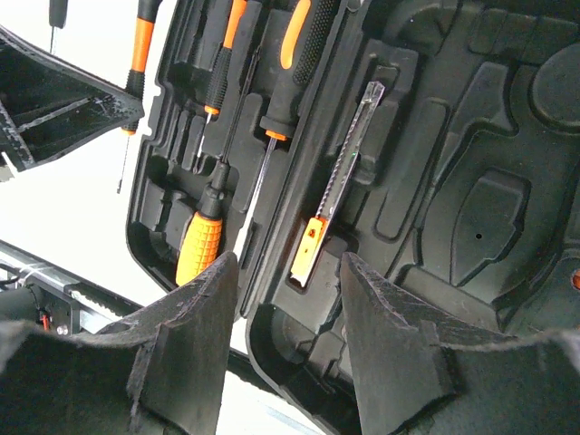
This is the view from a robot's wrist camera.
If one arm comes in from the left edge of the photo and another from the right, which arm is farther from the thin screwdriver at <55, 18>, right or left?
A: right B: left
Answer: A
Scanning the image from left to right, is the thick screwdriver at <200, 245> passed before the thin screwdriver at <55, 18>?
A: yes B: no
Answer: B
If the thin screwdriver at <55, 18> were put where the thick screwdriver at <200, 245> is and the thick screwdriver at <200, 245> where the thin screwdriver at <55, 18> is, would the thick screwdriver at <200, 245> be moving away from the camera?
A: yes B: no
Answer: A
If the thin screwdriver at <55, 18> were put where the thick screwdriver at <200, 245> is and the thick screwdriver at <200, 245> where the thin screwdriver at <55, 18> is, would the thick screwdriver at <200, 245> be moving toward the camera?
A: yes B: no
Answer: B
